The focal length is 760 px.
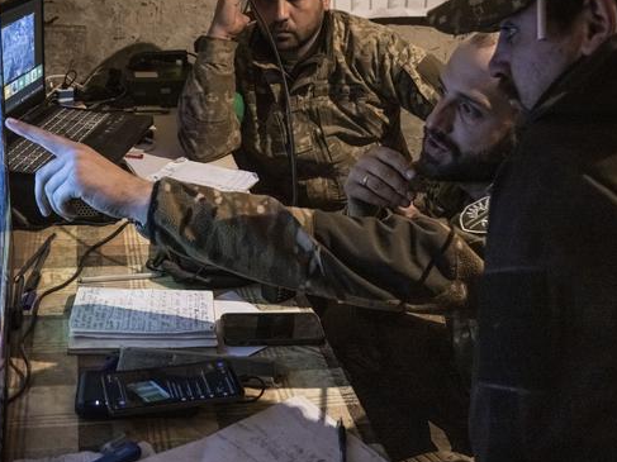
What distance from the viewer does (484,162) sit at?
150 centimetres

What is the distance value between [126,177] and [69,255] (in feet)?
1.31

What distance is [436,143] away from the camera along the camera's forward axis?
1513 mm

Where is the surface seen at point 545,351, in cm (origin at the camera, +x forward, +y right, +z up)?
(85, 26, -13)

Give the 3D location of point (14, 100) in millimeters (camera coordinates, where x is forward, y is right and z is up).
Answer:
(1969, -780, 346)

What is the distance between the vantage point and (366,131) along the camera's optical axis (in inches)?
97.5

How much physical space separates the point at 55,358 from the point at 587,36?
2.95ft

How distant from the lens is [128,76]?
2.53 metres

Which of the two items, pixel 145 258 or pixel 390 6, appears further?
pixel 390 6

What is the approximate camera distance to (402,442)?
196cm

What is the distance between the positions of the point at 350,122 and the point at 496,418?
1660mm

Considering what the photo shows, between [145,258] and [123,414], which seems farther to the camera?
[145,258]

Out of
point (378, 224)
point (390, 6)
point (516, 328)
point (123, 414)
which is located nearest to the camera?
point (516, 328)

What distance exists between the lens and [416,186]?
1632 millimetres

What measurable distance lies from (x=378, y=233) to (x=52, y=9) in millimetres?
1860

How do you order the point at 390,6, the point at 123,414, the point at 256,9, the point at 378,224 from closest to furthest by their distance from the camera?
the point at 123,414 → the point at 378,224 → the point at 256,9 → the point at 390,6

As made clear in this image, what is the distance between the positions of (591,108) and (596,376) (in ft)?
0.96

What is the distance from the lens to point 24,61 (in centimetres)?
202

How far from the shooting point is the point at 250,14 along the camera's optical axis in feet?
8.04

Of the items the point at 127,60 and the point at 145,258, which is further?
the point at 127,60

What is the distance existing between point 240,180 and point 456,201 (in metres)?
0.53

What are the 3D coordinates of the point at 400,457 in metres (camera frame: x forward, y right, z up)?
(1.88, 0.23, -0.56)

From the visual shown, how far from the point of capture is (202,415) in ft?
3.58
